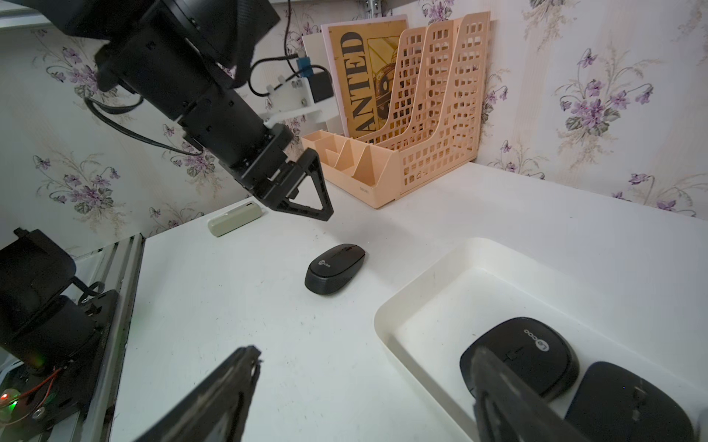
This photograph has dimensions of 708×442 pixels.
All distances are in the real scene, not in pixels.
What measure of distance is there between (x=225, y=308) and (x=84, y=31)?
0.964ft

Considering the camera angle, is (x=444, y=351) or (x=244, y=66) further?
(x=444, y=351)

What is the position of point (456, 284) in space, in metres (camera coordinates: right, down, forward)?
(0.127, 0.077, 0.314)

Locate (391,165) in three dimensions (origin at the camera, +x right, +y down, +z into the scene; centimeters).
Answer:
(6.7, -9.7, 47.8)

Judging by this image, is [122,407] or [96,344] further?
[96,344]

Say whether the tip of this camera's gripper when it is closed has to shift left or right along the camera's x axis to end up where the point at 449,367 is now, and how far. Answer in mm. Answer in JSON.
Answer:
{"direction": "right", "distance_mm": 88}

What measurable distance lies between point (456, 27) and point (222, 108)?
555 mm

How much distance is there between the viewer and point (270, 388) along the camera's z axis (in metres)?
0.247

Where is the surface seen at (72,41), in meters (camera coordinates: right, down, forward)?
(-0.526, -0.307, 0.458)

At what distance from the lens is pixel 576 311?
10.10 inches

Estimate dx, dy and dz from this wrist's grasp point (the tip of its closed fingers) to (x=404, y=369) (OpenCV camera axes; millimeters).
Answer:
(41, 69, 117)

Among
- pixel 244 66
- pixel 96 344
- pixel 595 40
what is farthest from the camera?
pixel 595 40

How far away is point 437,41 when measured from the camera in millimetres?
544

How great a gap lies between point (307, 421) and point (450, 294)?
197mm

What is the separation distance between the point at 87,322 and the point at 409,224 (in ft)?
1.570

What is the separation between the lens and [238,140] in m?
0.225

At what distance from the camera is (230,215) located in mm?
520

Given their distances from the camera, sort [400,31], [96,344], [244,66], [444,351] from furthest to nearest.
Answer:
[400,31]
[96,344]
[444,351]
[244,66]

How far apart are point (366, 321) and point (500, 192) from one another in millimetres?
359

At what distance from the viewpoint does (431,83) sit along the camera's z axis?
576 mm

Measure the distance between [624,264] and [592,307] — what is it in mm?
112

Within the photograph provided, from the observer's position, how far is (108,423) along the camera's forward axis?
0.856 feet

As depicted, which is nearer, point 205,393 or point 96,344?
point 205,393

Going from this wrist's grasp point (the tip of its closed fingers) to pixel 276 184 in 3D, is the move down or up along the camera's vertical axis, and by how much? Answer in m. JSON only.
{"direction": "up", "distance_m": 0.080}

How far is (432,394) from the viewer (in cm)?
22.1

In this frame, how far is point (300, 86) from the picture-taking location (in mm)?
257

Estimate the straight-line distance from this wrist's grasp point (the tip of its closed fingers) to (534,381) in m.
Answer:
0.193
